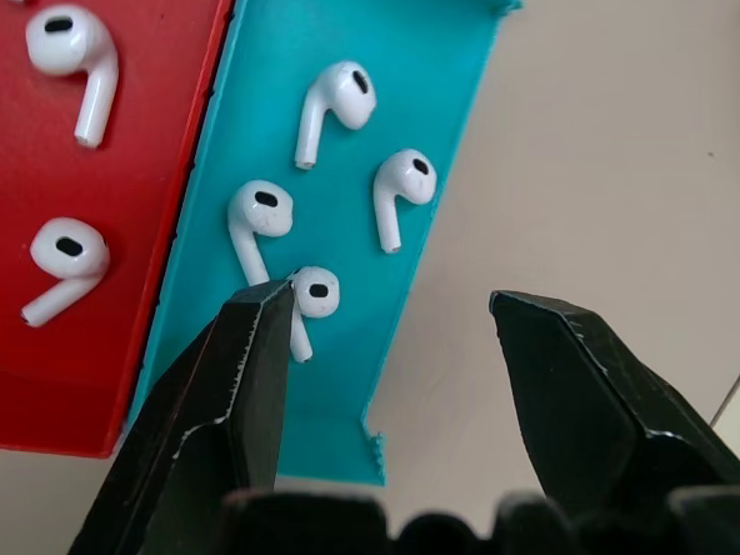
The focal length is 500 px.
(1) How far off is the point at (400, 119) from whoever took this picture in cm? Digits only.
Solution: 14.5
(2) Depth comparison between the point at (109, 105) and the point at (623, 420): which is farther?
Solution: point at (109, 105)
(3) Estimate how far from the lens the point at (54, 130) is. Give it in cm. Digits only.
Solution: 12.1
